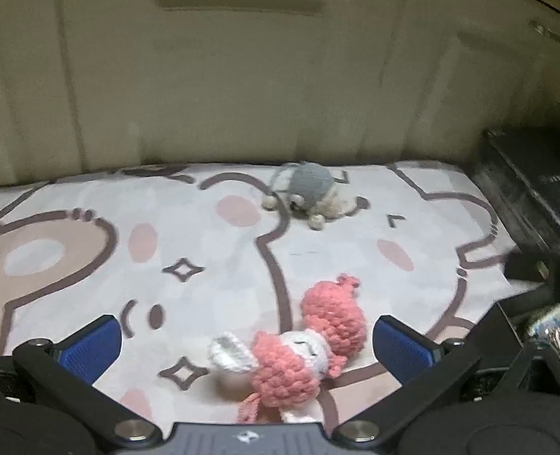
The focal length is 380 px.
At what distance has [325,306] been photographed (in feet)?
0.865

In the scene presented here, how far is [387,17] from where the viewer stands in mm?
321

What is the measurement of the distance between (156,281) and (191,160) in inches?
5.74

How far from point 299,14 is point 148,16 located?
129 mm

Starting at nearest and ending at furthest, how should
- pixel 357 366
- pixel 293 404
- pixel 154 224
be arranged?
pixel 293 404, pixel 357 366, pixel 154 224

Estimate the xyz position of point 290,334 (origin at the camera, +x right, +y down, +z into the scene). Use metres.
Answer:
(0.007, 0.070, 0.249)

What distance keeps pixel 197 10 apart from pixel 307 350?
11.00 inches

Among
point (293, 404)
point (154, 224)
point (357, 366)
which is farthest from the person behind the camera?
point (154, 224)

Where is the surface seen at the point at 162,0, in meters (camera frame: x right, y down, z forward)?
(-0.093, -0.190, 0.272)

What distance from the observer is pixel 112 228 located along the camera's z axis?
33.9cm

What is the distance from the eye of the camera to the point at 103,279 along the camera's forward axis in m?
0.308

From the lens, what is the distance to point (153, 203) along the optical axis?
14.10 inches

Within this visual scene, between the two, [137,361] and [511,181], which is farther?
[511,181]

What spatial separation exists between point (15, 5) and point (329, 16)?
268 mm

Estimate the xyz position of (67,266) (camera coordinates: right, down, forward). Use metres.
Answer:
(-0.194, 0.034, 0.316)

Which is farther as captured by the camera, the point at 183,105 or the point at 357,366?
the point at 183,105

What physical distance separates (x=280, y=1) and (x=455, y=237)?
11.75 inches

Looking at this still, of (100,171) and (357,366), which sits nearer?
(357,366)

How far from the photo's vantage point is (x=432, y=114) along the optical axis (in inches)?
16.67

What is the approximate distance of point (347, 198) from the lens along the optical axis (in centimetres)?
40.3

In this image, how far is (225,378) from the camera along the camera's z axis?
261 millimetres

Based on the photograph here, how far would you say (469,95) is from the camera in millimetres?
413

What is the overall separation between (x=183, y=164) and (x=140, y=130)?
0.058 metres
